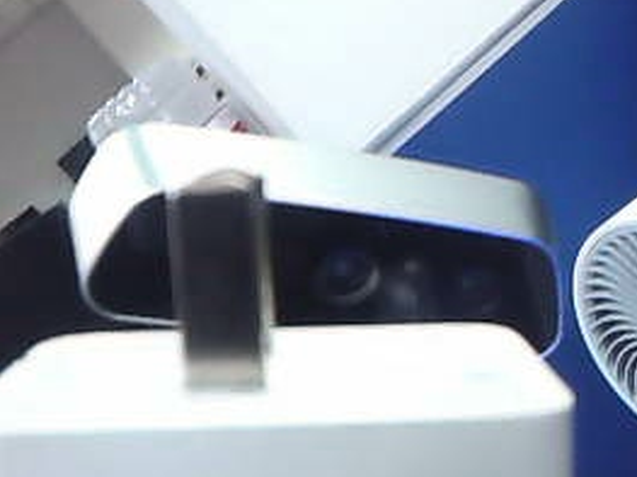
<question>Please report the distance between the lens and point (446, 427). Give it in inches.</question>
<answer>3.2 inches</answer>
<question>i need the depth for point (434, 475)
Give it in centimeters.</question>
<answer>8.2 centimeters</answer>
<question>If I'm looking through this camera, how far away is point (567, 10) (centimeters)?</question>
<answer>74.9 centimeters</answer>
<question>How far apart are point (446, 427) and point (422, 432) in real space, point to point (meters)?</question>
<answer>0.002 meters</answer>
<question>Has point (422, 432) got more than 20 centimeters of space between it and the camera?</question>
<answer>no</answer>
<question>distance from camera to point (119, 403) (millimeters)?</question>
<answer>81 millimeters</answer>
